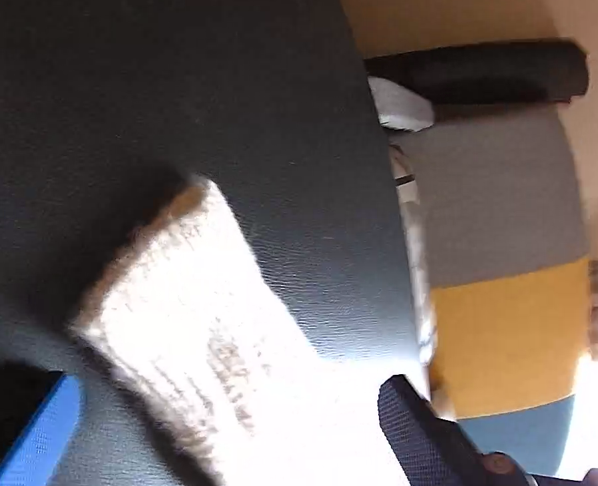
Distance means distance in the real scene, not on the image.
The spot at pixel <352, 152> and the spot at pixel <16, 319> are 27.2 cm apart.
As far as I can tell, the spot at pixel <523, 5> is 91.6 cm from the camera.
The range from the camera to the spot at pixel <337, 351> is 25.0 cm.
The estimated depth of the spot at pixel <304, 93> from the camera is 25.9 cm.
